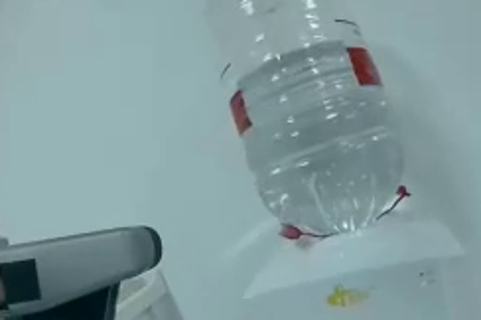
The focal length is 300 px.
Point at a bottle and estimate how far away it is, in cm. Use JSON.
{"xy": [310, 107], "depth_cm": 39.4}
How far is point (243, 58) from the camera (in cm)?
40.9
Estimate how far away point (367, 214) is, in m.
0.43
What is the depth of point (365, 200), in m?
0.42
